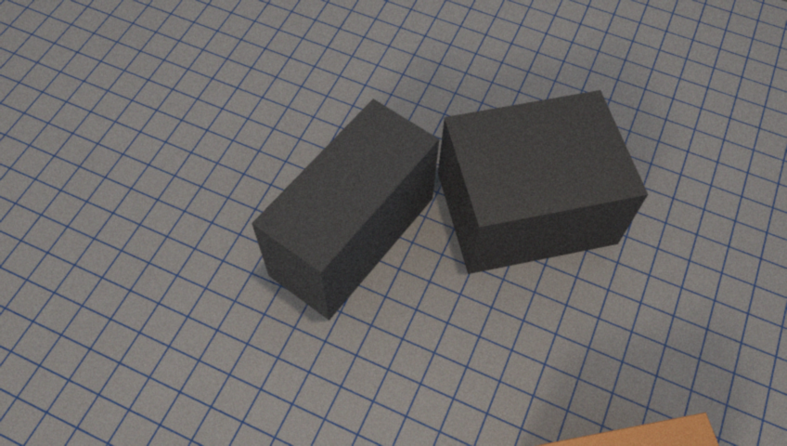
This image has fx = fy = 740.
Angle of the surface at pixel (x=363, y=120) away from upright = 90°
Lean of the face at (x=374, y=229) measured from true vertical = 0°
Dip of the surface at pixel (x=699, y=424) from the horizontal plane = 0°
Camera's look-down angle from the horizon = 61°
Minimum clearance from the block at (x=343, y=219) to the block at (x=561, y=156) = 0.7 cm
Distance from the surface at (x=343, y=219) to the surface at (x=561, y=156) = 11.8 cm
